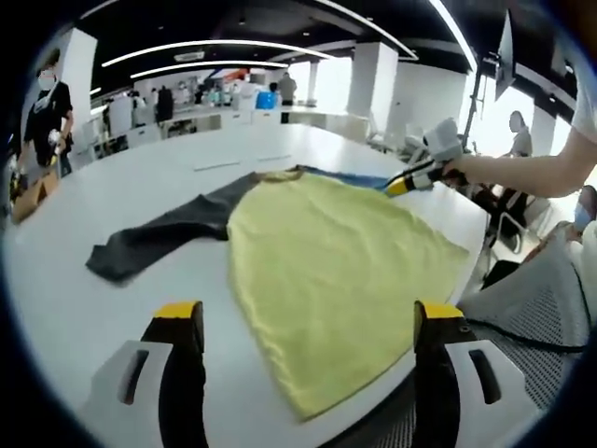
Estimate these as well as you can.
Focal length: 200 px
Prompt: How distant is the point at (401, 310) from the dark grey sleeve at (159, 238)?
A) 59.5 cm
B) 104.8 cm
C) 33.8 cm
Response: C

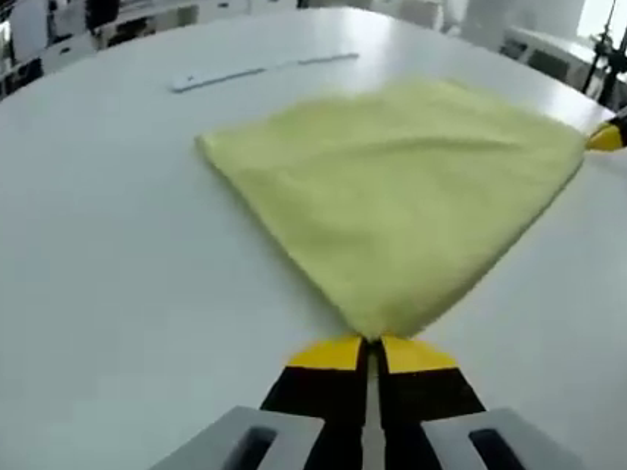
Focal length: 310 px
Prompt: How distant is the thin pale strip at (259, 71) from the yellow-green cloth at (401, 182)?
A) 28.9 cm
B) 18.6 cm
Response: A

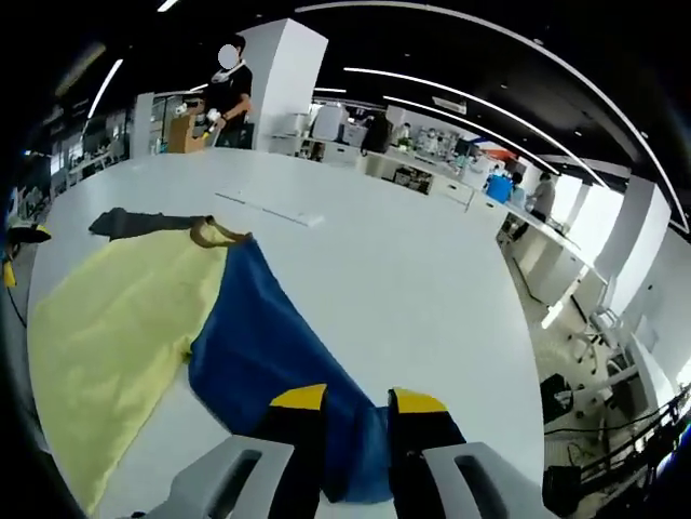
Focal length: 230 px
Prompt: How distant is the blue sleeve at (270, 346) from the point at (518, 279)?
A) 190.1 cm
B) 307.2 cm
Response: B

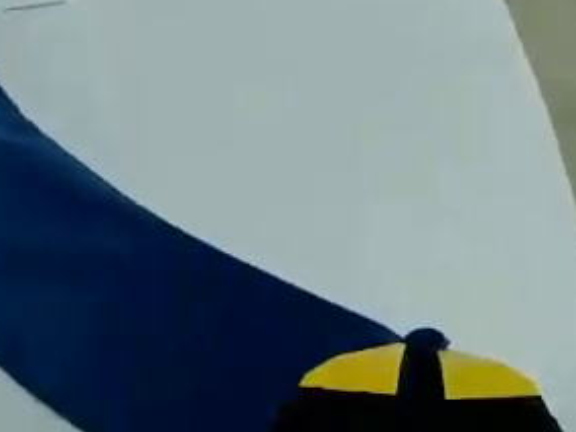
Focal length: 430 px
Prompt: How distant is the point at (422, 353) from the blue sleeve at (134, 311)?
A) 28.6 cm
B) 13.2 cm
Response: B

